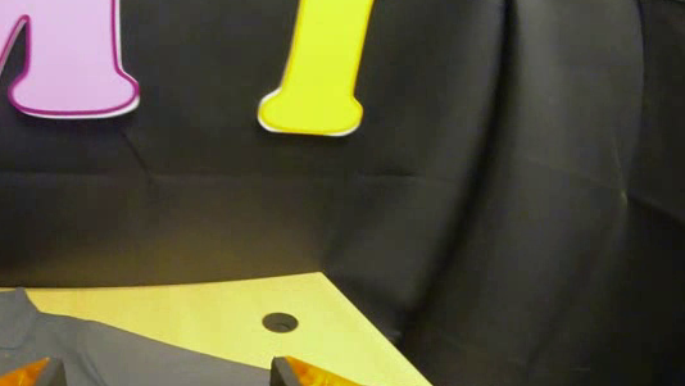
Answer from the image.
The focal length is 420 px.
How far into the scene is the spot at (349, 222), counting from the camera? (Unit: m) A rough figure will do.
0.75 metres from the camera.
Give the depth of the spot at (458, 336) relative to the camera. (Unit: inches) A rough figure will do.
Close to 30 inches.
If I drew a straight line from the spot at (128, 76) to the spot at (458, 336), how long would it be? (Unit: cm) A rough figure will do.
76 centimetres or so.
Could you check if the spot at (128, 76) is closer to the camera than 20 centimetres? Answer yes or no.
no
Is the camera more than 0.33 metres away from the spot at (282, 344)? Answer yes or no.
yes
